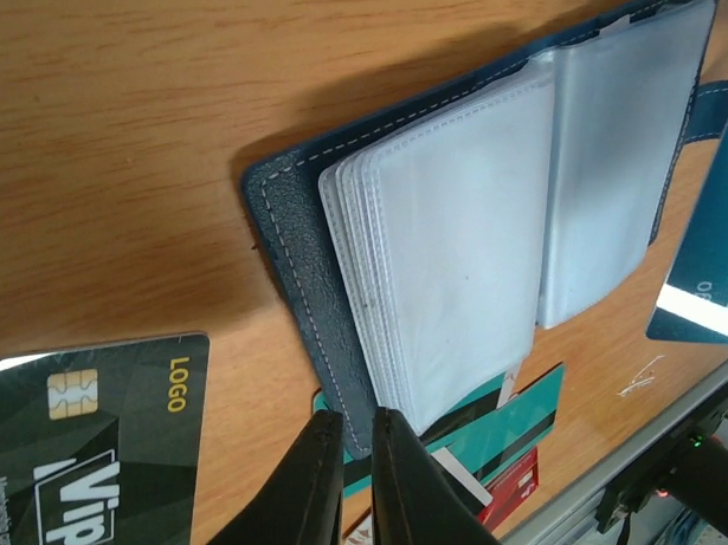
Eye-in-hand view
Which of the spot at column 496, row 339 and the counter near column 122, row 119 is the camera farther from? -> spot at column 496, row 339
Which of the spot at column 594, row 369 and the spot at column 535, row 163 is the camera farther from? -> spot at column 594, row 369
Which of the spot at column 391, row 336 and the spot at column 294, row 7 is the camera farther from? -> spot at column 391, row 336
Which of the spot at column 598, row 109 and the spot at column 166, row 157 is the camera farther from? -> spot at column 598, row 109
